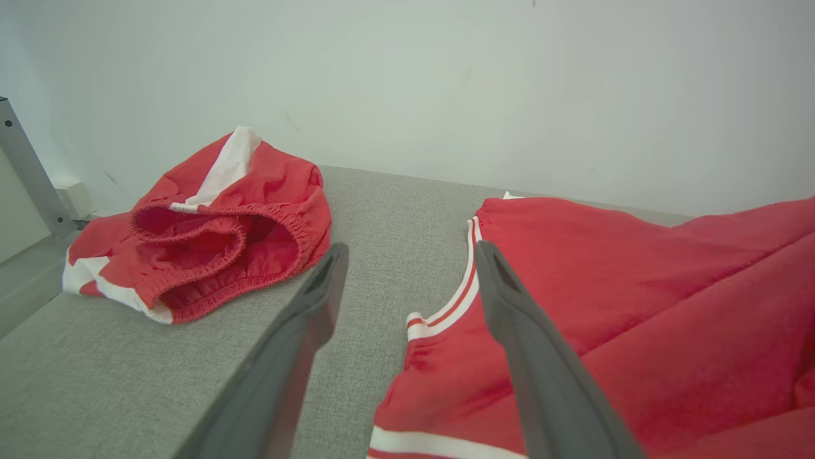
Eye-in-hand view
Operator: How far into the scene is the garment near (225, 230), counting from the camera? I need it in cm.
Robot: Close to 22.4 cm.
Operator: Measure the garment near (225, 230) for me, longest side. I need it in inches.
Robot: Looks like 8.1 in.
